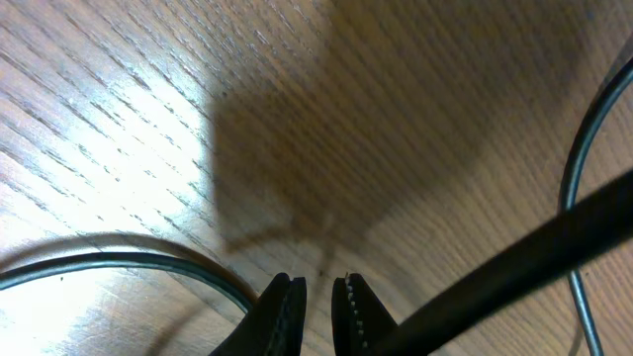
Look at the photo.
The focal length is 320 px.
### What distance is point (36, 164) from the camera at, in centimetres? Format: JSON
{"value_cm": 8.8}

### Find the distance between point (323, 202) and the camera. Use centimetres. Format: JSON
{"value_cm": 10.7}

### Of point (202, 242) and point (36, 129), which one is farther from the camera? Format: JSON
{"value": "point (202, 242)"}

